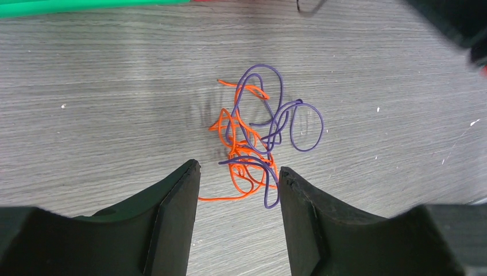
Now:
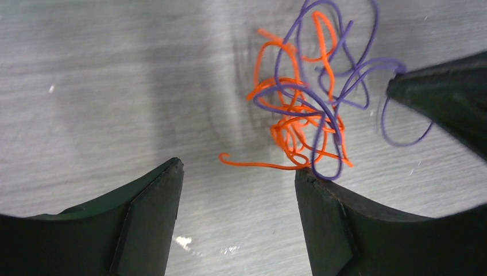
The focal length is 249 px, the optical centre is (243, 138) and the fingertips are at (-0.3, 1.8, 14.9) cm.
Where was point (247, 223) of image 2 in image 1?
[212, 219]
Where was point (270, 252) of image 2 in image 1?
[230, 243]
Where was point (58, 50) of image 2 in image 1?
[73, 78]
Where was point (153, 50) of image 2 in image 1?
[148, 82]
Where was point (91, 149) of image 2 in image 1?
[89, 156]
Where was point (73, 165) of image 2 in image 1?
[71, 170]
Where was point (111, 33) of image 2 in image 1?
[117, 67]
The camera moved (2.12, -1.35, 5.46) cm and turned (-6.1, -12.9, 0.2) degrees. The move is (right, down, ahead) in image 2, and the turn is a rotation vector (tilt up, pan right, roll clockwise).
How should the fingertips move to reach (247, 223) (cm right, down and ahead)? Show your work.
Same point in image 1: (212, 219)
Lens distortion: small
Corrected for the turn = (212, 219) rotated by (6.1, 12.9, -0.2) degrees = (269, 190)
Shift in y = 190 - 223 = -33 px
Pixels from centre = 190 - 138 = 52 px
Depth = (focal length · move down - pixels from centre · move ahead) / shift = (249 · (-1.35) - 52 · 5.46) / (-33) = (-336.15 - 283.92) / (-33) = -620.07 / (-33) = 18.8 cm
Right of the camera = (x - centre x) · depth / focal length = (247 - 243) · 18.8 / 249 = 0.3 cm
Down from the camera = (y - centre y) · depth / focal length = (223 - 138) · 18.8 / 249 = 6.4 cm
Offset = (right, down, depth) - fingertips = (0.3, 6.4, 18.8) - (-0.3, 1.8, 14.9) = (0.6, 4.6, 3.9) cm
Between the fingers? no
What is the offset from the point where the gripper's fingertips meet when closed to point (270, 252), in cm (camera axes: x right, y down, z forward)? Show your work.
Same point in image 1: (230, 243)
Lens distortion: small
Corrected for the turn = (230, 243) rotated by (6.1, 12.9, -0.2) degrees = (286, 214)
Shift in y = 214 - 252 = -38 px
Pixels from centre = 214 - 138 = 76 px
Depth = (focal length · move down - pixels from centre · move ahead) / shift = (249 · (-1.35) - 76 · 5.46) / (-38) = (-336.15 - 414.96) / (-38) = -751.11 / (-38) = 19.8 cm
Right of the camera = (x - centre x) · depth / focal length = (270 - 243) · 19.8 / 249 = 2.1 cm
Down from the camera = (y - centre y) · depth / focal length = (252 - 138) · 19.8 / 249 = 9.1 cm
Offset = (right, down, depth) - fingertips = (2.1, 9.1, 19.8) - (-0.3, 1.8, 14.9) = (2.4, 7.3, 4.9) cm
Between the fingers? no
